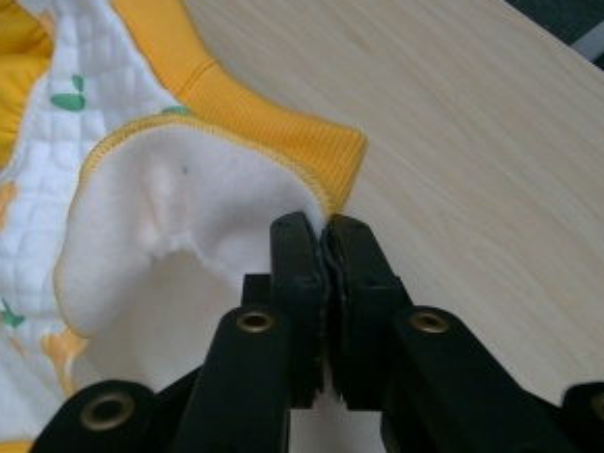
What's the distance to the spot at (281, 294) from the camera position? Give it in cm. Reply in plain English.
The depth of the spot at (281, 294) is 7.6 centimeters.
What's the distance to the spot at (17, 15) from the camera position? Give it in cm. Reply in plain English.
The depth of the spot at (17, 15) is 15.3 centimeters.
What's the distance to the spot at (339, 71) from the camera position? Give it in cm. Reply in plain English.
The depth of the spot at (339, 71) is 29.0 centimeters.
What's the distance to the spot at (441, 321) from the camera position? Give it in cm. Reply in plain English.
The depth of the spot at (441, 321) is 7.3 centimeters.
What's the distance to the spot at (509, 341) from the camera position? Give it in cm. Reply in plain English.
The depth of the spot at (509, 341) is 23.3 centimeters.
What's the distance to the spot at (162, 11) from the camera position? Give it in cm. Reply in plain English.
The depth of the spot at (162, 11) is 13.2 centimeters.
